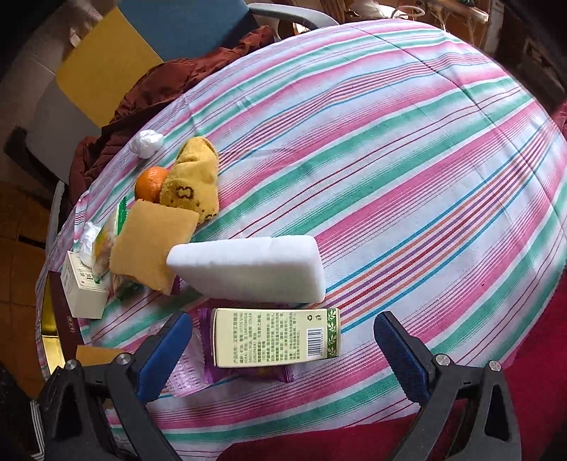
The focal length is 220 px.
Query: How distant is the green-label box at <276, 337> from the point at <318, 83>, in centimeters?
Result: around 25.8 cm
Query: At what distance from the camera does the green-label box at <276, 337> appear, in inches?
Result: around 4.0 in
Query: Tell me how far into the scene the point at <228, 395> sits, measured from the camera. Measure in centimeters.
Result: around 14.6 cm
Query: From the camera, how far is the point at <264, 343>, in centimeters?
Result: around 9.9 cm
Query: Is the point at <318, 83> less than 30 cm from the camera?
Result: yes
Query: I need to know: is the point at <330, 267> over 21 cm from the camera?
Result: no
